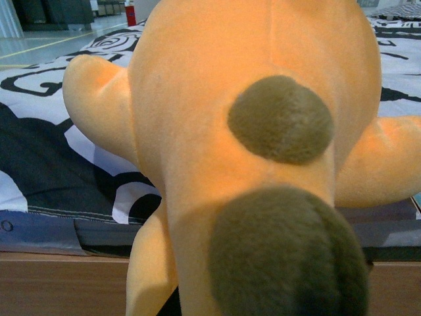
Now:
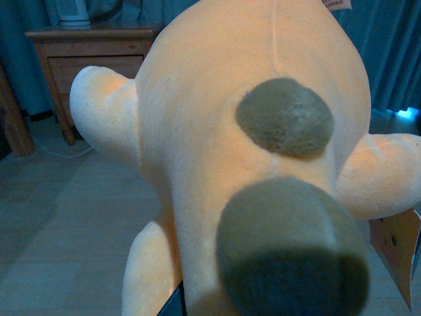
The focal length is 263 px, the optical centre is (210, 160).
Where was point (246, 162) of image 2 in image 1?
moved
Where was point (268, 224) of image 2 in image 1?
moved
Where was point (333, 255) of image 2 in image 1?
on the gripper
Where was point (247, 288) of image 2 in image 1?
on the gripper
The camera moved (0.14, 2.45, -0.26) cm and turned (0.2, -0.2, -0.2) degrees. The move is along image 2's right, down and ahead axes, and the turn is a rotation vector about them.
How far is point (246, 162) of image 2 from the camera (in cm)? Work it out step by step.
Match in image 1: it moved, so can't triangulate
Depth by eye ~ 6.2 cm
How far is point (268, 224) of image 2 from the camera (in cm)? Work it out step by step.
Match in image 1: it moved, so can't triangulate
Depth by eye ~ 5.3 cm
